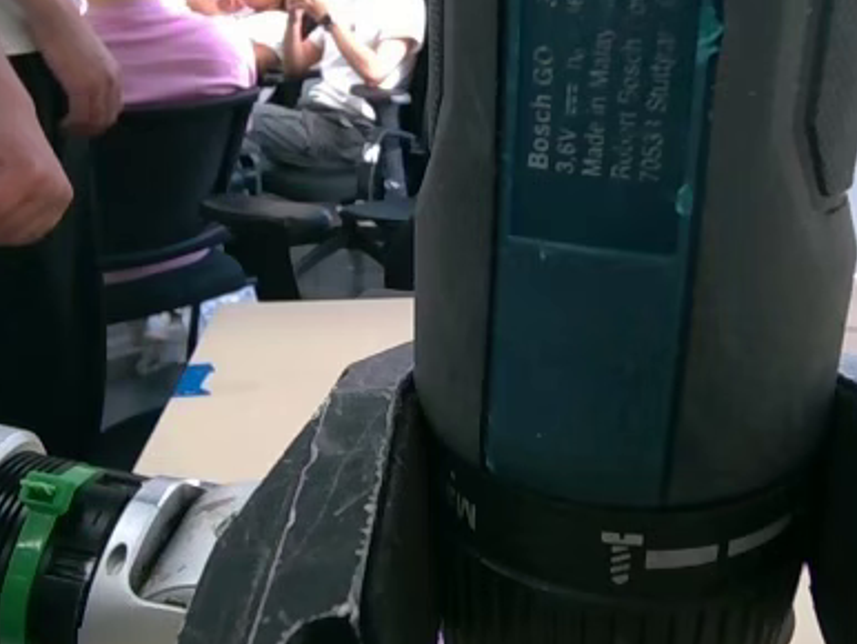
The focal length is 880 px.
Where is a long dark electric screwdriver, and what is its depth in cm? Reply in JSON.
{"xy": [656, 34], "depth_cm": 6.0}
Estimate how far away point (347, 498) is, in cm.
6.5
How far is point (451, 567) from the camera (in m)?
0.080
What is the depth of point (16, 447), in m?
0.259
